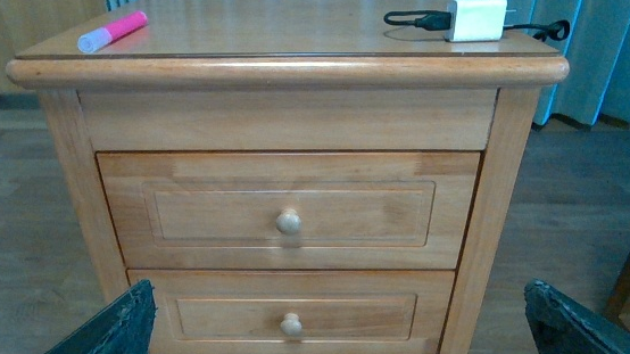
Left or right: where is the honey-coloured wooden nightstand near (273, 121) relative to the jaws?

left

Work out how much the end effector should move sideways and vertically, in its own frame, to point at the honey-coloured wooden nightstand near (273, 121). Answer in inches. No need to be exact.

left: 1 / down: 3

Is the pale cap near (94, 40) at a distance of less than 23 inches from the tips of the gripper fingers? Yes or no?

Yes

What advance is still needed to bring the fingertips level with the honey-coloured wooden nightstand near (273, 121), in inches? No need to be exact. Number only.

12

